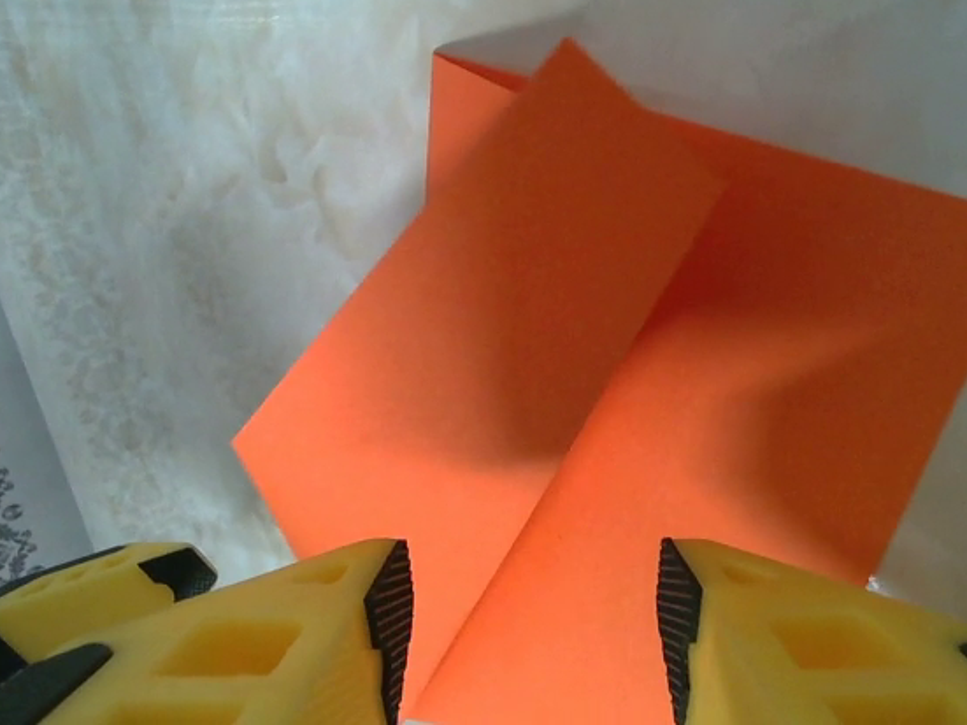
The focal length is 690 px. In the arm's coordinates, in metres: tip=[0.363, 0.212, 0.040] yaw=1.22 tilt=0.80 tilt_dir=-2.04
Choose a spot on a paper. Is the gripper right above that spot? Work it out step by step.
Paper: pixel (564, 202)
Where the gripper would land: (652, 490)
Offset right in the image ≈ -0.014 m
Offset up in the image ≈ 0.045 m
Image right, in the arm's axes = (cos(yaw), sin(yaw)) = (cos(1.22), sin(1.22)) = (0.344, 0.939)
Image up, in the arm's axes = (-sin(yaw), cos(yaw)) = (-0.939, 0.344)
Move = offset right × image right + offset up × image up = -0.014 × (0.344, 0.939) + 0.045 × (-0.939, 0.344) = (-0.047, 0.002) m
New position = tip + move = (0.363, 0.212) + (-0.047, 0.002) = (0.316, 0.214) m
Distance to move = √((-0.047)² + 0.002²) = 0.047 m
Lined up (within 0.02 m)? 0.047 ≥ 0.02, so no
